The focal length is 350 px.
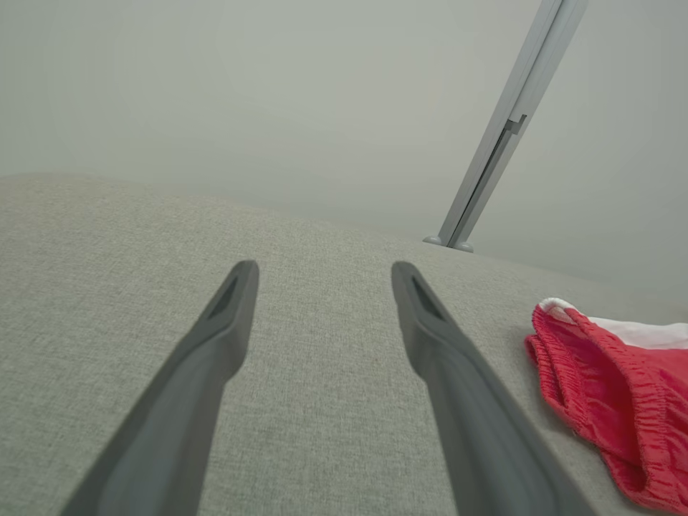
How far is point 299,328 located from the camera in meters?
0.24

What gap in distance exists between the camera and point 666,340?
0.889 feet

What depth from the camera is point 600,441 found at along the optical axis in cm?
20.7

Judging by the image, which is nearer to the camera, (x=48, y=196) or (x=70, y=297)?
(x=70, y=297)

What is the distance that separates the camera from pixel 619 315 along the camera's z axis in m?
0.37

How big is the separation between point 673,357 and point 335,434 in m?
0.24

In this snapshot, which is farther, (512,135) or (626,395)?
(512,135)

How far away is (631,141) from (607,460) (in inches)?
25.49

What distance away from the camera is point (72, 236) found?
0.895 ft

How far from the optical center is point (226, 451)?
0.547 ft

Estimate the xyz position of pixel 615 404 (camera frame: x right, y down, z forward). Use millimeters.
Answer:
(164, 88, 212)

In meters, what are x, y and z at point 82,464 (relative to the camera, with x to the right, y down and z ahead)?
(-0.114, 0.090, 0.147)

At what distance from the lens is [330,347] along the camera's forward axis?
0.23 m

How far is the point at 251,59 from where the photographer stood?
57.2 cm

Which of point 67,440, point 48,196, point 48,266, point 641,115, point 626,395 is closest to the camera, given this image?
point 67,440

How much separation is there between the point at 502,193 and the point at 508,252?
140 millimetres

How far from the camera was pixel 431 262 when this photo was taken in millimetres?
378

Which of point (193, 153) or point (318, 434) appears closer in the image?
point (318, 434)

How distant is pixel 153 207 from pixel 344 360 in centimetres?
25.7

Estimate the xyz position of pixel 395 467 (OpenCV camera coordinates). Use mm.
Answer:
(26, 106, 179)

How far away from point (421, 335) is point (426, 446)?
144 millimetres

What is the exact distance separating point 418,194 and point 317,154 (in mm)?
211

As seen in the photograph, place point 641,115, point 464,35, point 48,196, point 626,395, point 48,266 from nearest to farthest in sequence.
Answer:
point 626,395
point 48,266
point 48,196
point 464,35
point 641,115
